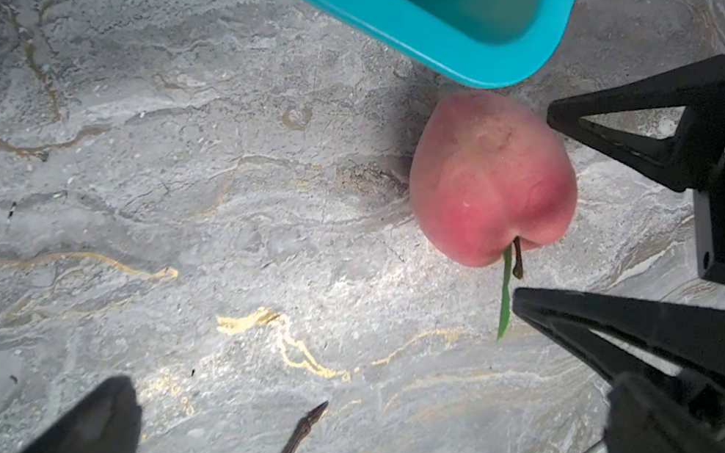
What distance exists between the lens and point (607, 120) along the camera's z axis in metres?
0.31

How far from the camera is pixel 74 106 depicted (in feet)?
0.64

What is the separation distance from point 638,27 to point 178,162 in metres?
0.30

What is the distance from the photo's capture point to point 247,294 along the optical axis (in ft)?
0.79

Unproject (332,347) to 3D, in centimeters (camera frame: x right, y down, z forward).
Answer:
(-1.5, 5.4, 26.4)

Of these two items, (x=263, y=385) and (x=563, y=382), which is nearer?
(x=263, y=385)

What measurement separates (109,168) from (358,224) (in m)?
0.12

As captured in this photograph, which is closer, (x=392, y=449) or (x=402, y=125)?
(x=402, y=125)

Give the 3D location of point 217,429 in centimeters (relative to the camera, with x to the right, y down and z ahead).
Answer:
(-6.6, 8.4, 24.9)

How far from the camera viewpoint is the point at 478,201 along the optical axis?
0.21 meters

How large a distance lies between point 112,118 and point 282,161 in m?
0.07

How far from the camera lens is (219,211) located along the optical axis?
22.7 cm

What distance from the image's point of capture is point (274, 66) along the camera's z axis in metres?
0.22

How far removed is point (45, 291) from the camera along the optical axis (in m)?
0.21

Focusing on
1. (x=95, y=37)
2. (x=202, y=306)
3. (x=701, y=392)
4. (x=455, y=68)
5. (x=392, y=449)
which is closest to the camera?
(x=455, y=68)

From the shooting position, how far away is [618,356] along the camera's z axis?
0.629ft

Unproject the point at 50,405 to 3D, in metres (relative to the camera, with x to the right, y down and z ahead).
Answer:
(-0.126, 0.065, 0.219)

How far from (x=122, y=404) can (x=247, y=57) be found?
6.16 inches

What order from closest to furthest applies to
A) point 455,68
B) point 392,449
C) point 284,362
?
point 455,68, point 284,362, point 392,449

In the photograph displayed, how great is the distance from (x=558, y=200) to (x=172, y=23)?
181mm

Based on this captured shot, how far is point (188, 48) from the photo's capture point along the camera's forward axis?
207 mm

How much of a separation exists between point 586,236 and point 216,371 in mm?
230

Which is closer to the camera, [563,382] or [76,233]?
[76,233]
